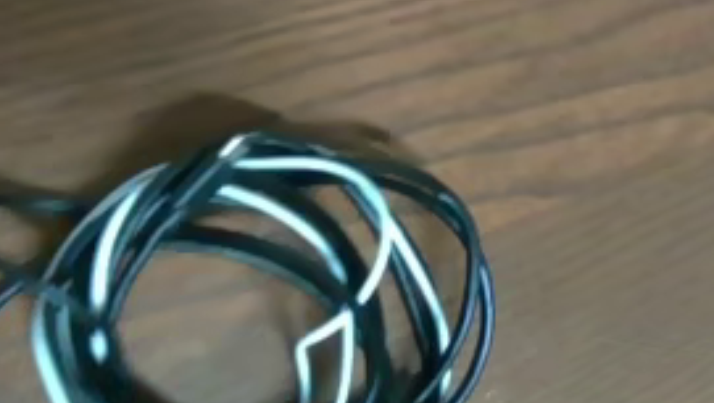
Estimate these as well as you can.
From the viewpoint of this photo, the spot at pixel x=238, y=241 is 26.8 centimeters away.
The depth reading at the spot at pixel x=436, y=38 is 31.1 centimeters.
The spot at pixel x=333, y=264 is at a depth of 26.9 centimeters.
